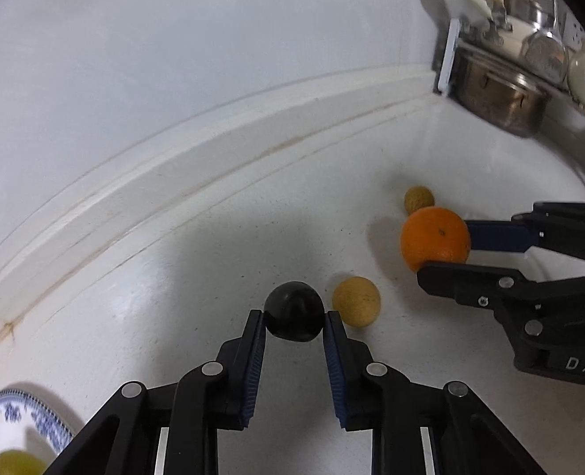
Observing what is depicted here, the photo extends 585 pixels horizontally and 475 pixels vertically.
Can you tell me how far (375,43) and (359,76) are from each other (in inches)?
2.29

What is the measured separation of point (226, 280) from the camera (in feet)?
0.580

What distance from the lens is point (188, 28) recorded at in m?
0.150

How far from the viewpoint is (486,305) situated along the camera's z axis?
93 mm

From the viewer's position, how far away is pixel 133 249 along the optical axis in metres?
0.195

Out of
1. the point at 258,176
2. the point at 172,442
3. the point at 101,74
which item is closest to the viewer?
the point at 172,442

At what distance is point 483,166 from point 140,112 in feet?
1.206

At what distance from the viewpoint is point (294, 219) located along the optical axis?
21.1cm

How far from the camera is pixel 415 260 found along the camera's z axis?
135mm

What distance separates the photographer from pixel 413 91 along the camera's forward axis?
0.384 m

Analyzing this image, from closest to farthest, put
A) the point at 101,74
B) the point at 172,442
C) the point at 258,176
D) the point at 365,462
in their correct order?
the point at 172,442, the point at 365,462, the point at 101,74, the point at 258,176

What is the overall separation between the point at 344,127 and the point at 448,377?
284 millimetres

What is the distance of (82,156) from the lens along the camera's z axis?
15.4 centimetres

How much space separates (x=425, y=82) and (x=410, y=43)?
9.5cm

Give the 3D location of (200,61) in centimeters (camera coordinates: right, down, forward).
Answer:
(-7.4, -14.2, 17.6)

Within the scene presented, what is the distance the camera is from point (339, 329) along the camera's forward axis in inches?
4.02

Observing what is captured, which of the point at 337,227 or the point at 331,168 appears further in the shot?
the point at 331,168

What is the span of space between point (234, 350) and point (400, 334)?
0.106 meters

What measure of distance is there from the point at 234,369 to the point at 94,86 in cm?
19.8

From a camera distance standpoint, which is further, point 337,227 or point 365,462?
point 337,227

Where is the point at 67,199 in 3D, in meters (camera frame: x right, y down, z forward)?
(-0.178, -0.033, 0.160)

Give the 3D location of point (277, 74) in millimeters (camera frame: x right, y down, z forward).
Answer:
(-15, -160, 233)

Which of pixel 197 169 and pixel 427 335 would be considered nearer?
pixel 427 335
